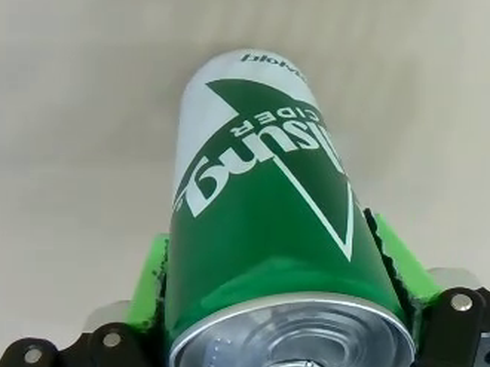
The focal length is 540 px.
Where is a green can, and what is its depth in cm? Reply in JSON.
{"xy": [288, 336], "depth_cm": 9.8}
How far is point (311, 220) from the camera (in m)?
0.114
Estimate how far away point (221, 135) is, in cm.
15.0
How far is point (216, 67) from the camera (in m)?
0.200
